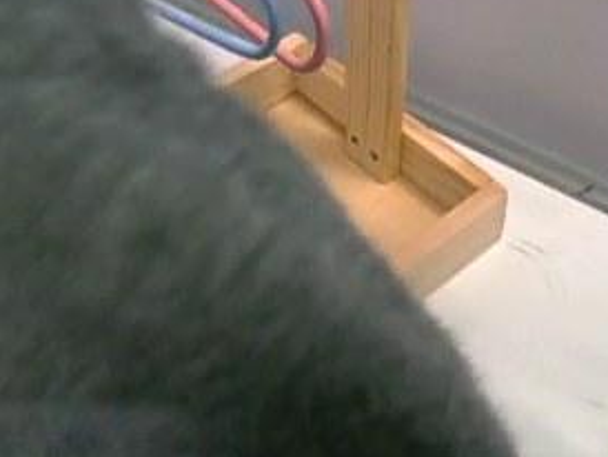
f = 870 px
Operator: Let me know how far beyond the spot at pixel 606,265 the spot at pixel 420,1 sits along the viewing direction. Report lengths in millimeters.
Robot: 113mm
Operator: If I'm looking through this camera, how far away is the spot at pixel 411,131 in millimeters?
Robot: 630mm
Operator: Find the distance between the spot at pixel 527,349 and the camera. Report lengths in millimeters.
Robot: 568mm
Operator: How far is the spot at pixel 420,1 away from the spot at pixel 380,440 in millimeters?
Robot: 679mm
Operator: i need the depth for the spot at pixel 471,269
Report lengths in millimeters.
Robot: 614mm
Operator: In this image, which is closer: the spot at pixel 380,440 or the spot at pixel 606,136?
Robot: the spot at pixel 380,440
